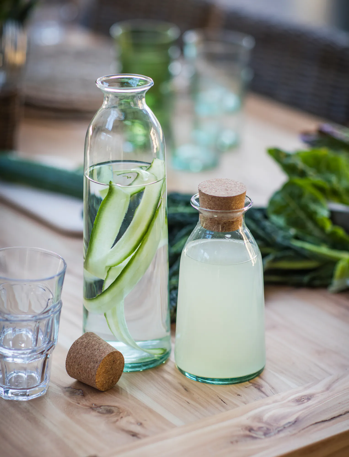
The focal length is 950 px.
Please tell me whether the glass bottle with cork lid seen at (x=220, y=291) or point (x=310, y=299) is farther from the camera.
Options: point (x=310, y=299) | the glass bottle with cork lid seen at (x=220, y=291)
point (x=310, y=299)
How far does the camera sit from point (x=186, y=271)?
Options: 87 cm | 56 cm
87 cm
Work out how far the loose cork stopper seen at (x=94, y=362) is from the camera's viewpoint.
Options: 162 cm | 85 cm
85 cm
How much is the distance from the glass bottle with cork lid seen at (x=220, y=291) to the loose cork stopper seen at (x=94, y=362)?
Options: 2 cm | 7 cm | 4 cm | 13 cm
13 cm
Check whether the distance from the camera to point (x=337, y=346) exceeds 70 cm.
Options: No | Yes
Yes
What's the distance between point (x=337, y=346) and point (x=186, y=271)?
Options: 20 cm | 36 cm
20 cm
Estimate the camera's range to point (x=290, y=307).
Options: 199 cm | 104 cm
104 cm
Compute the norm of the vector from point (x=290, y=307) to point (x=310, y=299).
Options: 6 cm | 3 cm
3 cm
